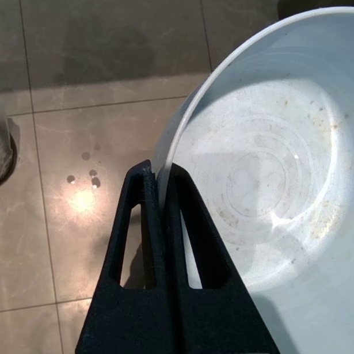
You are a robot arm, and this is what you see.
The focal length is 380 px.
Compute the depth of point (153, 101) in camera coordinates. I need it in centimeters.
Around 122.2 centimeters.
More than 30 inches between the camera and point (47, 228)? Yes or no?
Yes.
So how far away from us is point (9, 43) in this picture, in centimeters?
Around 112.5 centimeters.
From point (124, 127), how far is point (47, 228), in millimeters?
Around 398 millimeters.
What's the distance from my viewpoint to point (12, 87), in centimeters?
Around 111.7 centimeters.
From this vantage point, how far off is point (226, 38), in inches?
Around 51.3 inches.
